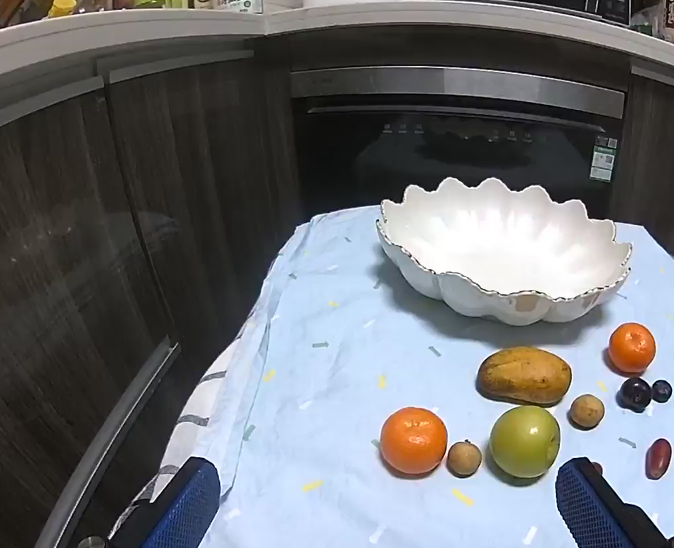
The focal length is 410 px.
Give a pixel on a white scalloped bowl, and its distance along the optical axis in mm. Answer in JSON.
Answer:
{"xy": [503, 253], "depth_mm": 481}

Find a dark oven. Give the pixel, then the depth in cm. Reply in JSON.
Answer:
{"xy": [452, 151], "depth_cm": 67.9}

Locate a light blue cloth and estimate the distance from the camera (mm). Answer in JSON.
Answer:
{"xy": [394, 544], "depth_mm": 200}

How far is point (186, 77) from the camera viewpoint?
468 mm

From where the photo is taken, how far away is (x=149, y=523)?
0.07 m

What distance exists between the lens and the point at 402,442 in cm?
23.4

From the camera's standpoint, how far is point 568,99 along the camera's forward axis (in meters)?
0.57

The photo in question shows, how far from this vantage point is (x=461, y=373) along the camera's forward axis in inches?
12.66

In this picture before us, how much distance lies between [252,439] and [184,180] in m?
0.36

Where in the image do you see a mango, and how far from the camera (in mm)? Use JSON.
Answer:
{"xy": [524, 374], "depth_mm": 276}

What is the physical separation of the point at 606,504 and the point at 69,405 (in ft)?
1.34

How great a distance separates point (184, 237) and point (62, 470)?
0.32m

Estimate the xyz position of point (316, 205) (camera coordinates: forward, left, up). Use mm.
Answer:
(800, 41, 134)

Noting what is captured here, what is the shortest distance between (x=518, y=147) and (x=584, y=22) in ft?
0.85

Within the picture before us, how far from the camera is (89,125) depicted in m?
0.33

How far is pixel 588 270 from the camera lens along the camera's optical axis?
41.1cm

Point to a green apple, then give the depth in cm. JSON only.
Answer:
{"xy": [524, 442], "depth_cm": 21.3}

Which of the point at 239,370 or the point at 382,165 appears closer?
the point at 239,370

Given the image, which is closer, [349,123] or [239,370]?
[239,370]

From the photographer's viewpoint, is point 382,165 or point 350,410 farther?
point 382,165

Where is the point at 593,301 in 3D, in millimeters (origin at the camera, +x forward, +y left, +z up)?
(309, -223, -17)

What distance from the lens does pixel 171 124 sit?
0.46 metres
